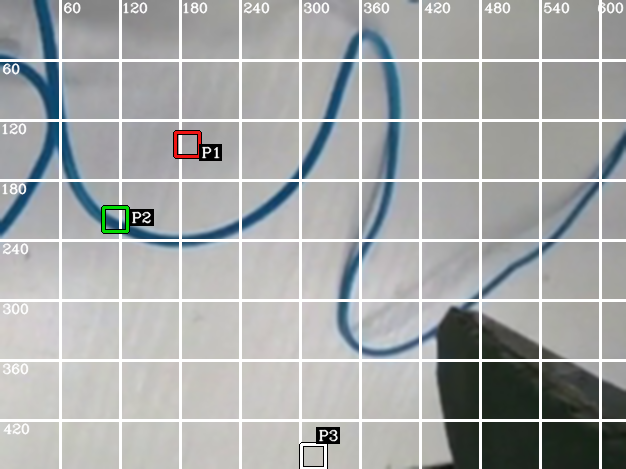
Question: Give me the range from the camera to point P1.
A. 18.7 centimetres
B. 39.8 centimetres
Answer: A. 18.7 centimetres

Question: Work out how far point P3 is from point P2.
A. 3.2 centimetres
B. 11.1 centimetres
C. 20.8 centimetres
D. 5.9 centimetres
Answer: B. 11.1 centimetres

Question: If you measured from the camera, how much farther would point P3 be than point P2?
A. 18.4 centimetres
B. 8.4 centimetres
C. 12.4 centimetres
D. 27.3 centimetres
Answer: B. 8.4 centimetres

